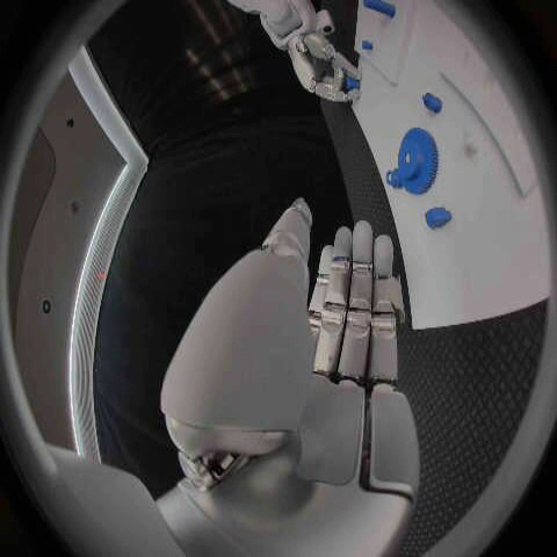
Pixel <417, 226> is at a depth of 14.5 cm.
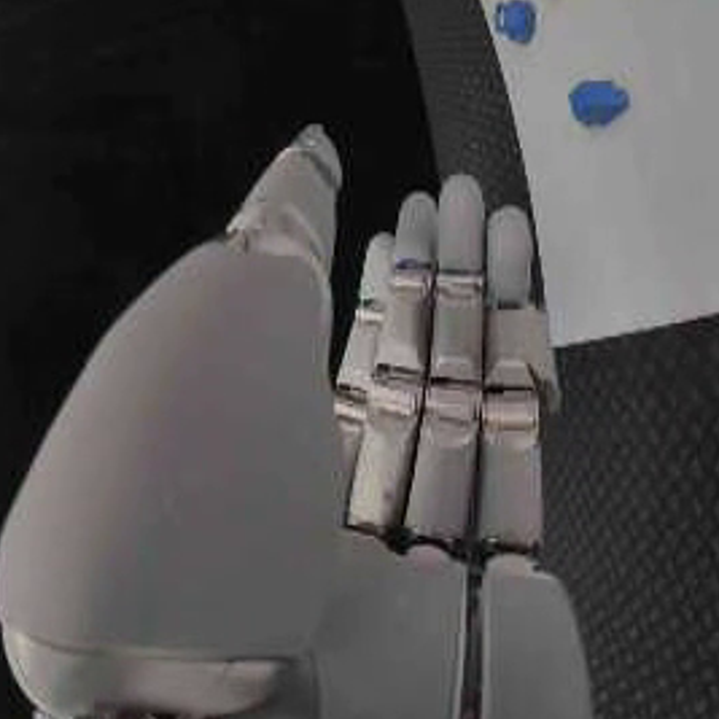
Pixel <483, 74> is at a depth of 26.6 cm.
